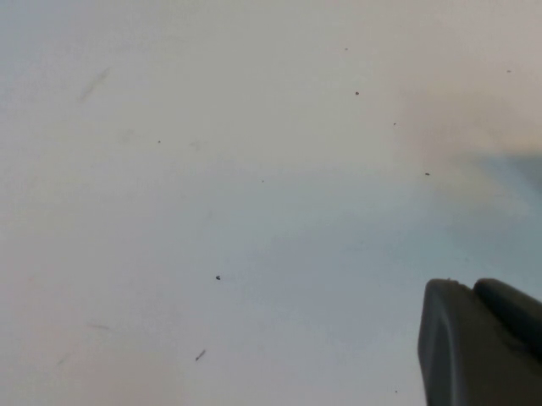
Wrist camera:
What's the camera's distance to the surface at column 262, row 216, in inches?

13.2

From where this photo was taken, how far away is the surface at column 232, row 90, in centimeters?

45.3

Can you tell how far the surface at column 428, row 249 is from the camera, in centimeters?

29.9

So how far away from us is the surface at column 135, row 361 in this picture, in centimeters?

26.4

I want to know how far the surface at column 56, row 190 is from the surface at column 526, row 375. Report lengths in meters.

0.356

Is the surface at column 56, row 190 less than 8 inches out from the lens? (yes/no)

no

